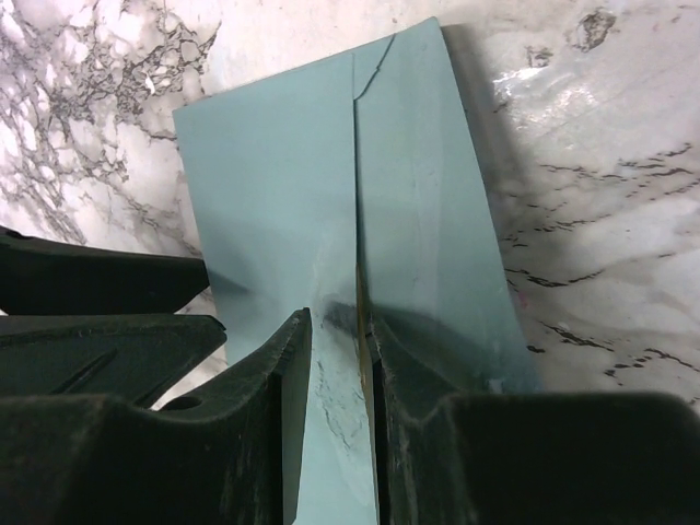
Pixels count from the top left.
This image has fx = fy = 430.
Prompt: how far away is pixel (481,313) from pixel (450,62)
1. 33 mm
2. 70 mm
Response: 2.

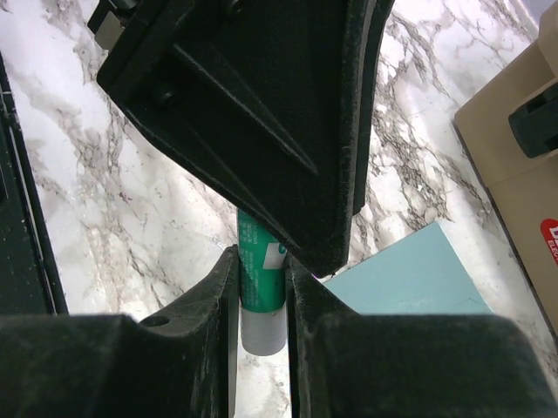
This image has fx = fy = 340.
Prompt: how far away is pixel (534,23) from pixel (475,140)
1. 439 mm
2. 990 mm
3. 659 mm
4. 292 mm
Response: 4.

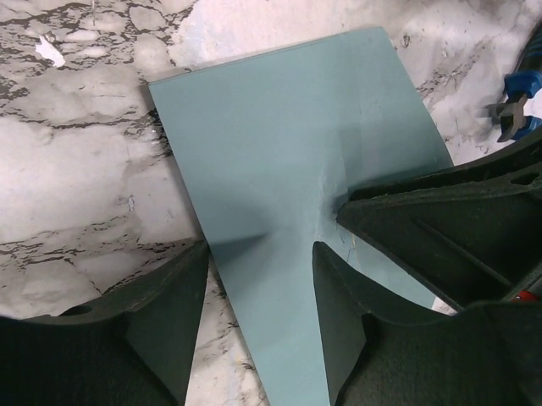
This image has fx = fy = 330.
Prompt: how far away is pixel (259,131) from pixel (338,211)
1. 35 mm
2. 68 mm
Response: 2.

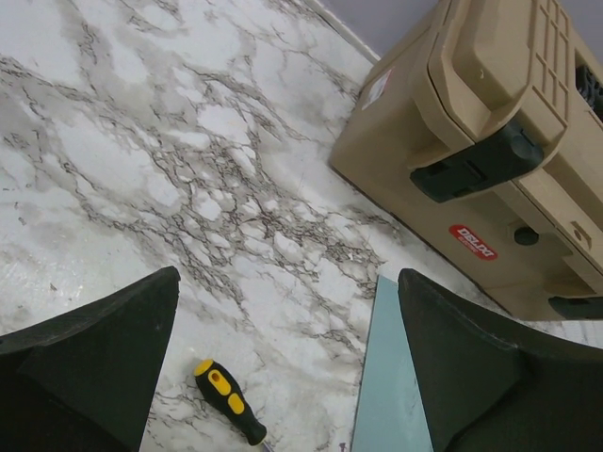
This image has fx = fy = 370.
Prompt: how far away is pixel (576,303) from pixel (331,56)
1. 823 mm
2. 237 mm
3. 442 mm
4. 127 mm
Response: 3.

